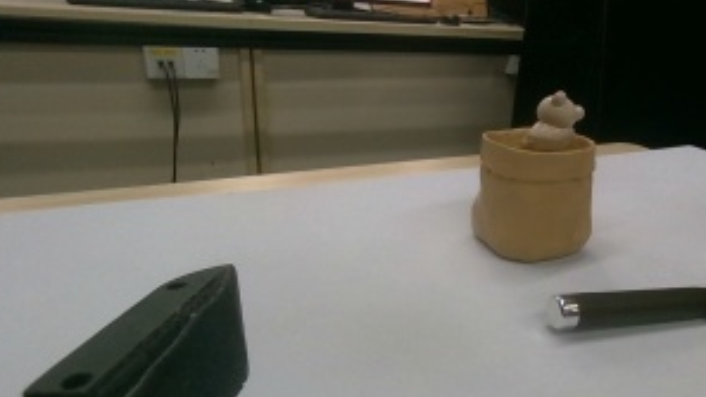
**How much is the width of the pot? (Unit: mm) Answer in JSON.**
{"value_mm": 75}

